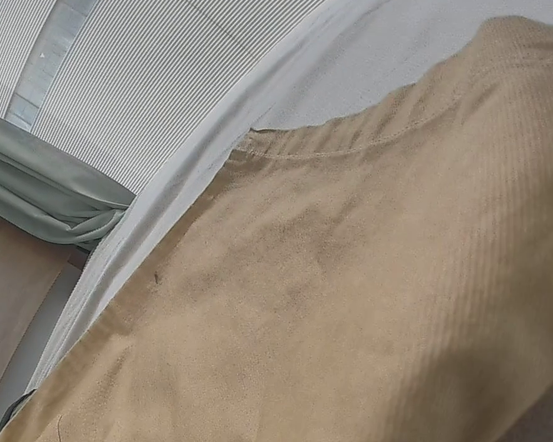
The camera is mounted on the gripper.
### Please identify which of the surface at (141, 32) and the surface at (126, 144) is nearest the camera.
Closer: the surface at (141, 32)

### Find which of the surface at (197, 103) and the surface at (289, 218) lies farther from the camera.
The farther one is the surface at (197, 103).

### Does the surface at (258, 236) appear deeper in the image than the surface at (206, 367)?
yep

### What's the depth to the surface at (100, 204)?
Close to 1125 mm.

### how far the surface at (141, 32) from the surface at (289, 218)
Roughly 1121 mm in a straight line.

### I need the actual distance from the surface at (100, 204) to the surface at (258, 236), not the on-screen one.
Best guess: 1165 mm.

